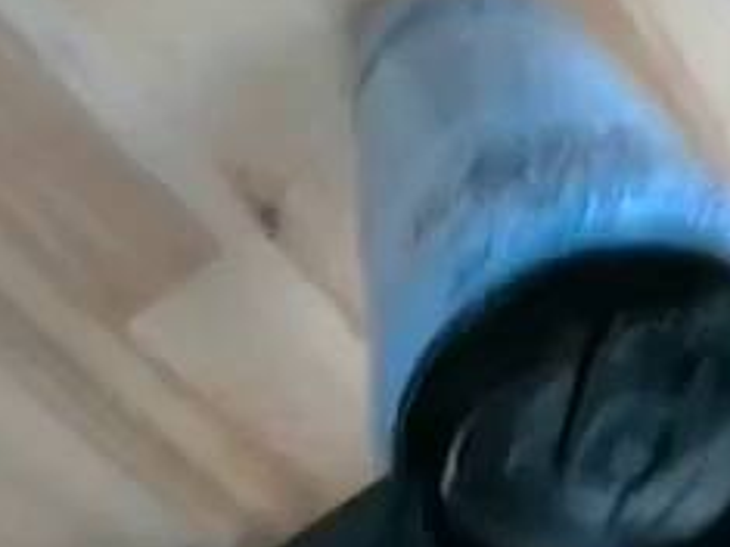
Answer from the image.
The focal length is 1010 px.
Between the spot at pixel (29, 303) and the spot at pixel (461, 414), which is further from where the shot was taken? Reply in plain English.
The spot at pixel (29, 303) is more distant.
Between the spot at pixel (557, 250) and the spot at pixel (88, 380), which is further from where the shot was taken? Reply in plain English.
The spot at pixel (88, 380) is more distant.
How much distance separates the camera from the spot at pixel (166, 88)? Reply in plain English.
About 0.254 m from the camera.
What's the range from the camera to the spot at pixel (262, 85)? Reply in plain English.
Depth: 0.254 m.
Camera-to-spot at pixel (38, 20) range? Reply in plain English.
Maybe 0.247 m.
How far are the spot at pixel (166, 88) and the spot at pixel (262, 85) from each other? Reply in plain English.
approx 0.022 m
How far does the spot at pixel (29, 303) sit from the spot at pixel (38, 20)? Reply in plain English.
Approximately 0.070 m.
